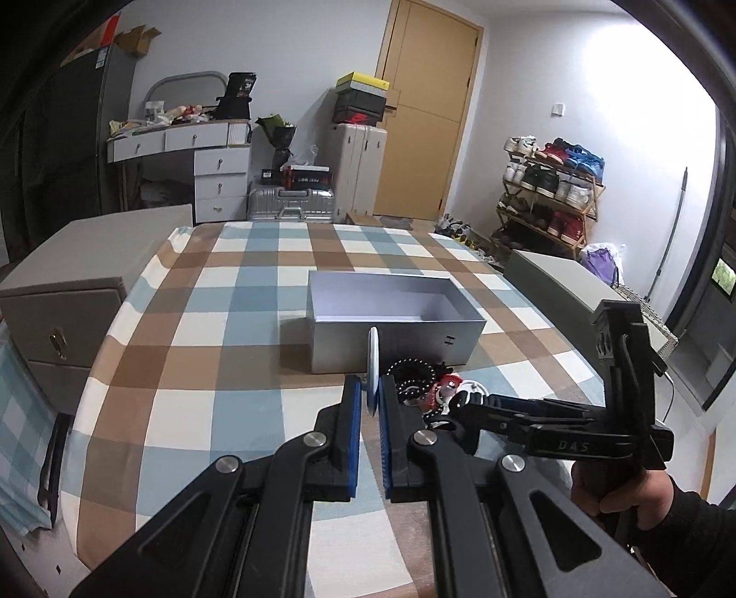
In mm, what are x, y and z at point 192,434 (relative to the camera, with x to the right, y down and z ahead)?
(-144, 99, 185)

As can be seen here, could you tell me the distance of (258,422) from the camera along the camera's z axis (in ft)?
0.701

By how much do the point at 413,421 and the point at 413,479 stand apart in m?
0.026

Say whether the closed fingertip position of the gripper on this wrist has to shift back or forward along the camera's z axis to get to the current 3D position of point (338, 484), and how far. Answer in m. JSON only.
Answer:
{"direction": "back", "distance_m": 0.066}

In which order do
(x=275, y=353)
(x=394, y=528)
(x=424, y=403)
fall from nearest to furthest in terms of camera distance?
1. (x=394, y=528)
2. (x=424, y=403)
3. (x=275, y=353)

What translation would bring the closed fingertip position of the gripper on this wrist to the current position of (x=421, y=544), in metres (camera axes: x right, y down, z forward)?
(0.038, 0.128, 0.018)

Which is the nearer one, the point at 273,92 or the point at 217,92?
the point at 217,92

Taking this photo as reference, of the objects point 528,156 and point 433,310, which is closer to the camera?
point 433,310

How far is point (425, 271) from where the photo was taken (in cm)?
52.0

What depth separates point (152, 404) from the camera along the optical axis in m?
0.194

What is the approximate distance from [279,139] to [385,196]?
3.448 ft

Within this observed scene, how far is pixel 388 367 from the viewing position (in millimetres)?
276

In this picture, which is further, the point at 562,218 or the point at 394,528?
the point at 562,218

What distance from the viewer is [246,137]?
134.1cm

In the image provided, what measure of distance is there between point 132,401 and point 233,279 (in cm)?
24.1

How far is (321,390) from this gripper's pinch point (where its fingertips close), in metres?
0.138

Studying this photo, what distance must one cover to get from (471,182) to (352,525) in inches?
103.21

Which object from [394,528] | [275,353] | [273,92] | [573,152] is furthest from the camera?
[273,92]

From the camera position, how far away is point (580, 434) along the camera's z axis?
0.124 metres

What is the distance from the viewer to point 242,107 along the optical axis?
120.7cm

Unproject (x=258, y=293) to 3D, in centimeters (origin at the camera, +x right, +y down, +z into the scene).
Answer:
(-15.1, -2.8, 36.6)

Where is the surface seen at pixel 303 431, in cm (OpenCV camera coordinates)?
(-5.4, 9.7, 21.6)

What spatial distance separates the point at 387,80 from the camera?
5.392ft

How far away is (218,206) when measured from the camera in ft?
4.785

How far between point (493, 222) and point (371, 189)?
1049 mm

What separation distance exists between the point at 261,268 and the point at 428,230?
2.033 m

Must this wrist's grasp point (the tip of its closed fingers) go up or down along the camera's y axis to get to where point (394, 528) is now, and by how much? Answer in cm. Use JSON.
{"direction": "down", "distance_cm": 11.8}
